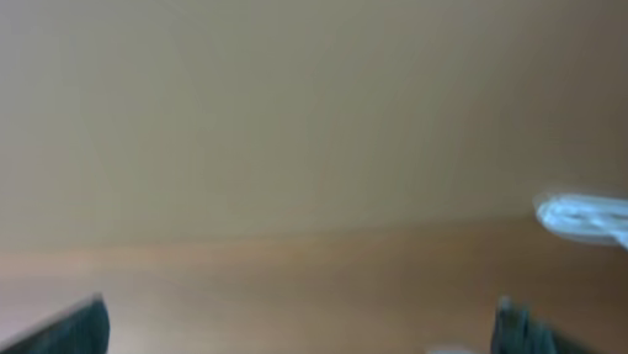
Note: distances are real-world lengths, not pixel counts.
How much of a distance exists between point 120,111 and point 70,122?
70mm

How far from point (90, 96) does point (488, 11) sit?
1.469 feet

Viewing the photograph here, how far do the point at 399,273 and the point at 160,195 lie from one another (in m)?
0.35

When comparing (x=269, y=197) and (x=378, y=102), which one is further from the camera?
(x=269, y=197)

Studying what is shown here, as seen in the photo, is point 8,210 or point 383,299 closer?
point 383,299

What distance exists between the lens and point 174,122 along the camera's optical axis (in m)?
0.48

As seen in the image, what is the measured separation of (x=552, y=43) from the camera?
0.42 metres

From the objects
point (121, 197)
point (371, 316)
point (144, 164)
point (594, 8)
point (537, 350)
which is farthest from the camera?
point (121, 197)

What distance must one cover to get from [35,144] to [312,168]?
0.36 metres

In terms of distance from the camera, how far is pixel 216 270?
55.7 cm

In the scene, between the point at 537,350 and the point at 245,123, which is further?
the point at 245,123

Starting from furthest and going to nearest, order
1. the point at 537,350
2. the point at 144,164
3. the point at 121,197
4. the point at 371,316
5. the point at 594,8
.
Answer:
the point at 121,197
the point at 144,164
the point at 371,316
the point at 594,8
the point at 537,350

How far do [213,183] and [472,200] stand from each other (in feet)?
1.18

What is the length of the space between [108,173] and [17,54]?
17.5 centimetres

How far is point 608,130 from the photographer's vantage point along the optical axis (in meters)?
0.49

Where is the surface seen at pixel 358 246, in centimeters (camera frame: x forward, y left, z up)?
(56.2, -6.2, -9.7)

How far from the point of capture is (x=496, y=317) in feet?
1.51

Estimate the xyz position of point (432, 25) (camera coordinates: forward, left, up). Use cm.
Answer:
(40.9, -12.1, 15.4)

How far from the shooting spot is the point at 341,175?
0.54 m

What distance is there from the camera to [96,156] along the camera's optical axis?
0.52 meters

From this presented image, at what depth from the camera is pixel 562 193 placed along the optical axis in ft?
1.81

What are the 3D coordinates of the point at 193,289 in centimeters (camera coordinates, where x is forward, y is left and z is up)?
(53.7, 16.3, -15.2)

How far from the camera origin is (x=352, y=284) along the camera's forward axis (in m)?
0.52
